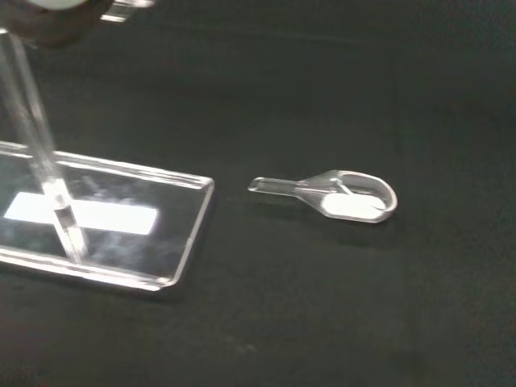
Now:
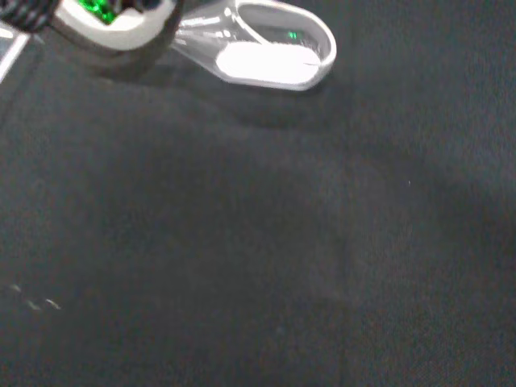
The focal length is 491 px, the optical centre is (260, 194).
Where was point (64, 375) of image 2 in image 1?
[265, 386]
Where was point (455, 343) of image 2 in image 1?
[482, 373]
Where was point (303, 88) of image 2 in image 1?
[375, 221]
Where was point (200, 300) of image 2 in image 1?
[332, 347]
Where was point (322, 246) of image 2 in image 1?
[398, 317]
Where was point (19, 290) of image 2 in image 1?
[231, 339]
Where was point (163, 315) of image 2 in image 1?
[313, 355]
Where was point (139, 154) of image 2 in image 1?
[282, 261]
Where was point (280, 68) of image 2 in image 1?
[361, 209]
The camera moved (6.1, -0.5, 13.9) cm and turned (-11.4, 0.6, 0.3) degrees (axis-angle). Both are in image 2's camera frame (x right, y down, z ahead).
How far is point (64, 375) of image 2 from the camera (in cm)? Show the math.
Match in image 1: (265, 386)
Lens distortion: small
With the camera's turn undone = (265, 386) rotated by (11.4, -0.6, -0.3) degrees = (260, 280)
Parallax in x = 260 - 64 = 196 px
Pixels from centre = 260 - 260 = 0 px
Depth = (focal length * move right - pixels from centre * move ahead) / parallax = (491 * 6.1 - 0 * 13.9) / 196 = (2995.1 - 0) / 196 = 2995.1 / 196 = 15.3 cm
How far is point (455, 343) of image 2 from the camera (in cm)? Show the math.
Match in image 1: (482, 373)
Lens distortion: small
With the camera's turn undone = (482, 373) rotated by (11.4, -0.6, -0.3) degrees = (466, 267)
Parallax in y = 267 - 343 = -76 px
Pixels from centre = 267 - 194 = 73 px
Depth = (focal length * move down - pixels from centre * move ahead) / parallax = (491 * (-0.5) - 73 * 13.9) / (-76) = (-245.5 - 1014.7) / (-76) = -1260.2 / (-76) = 16.6 cm
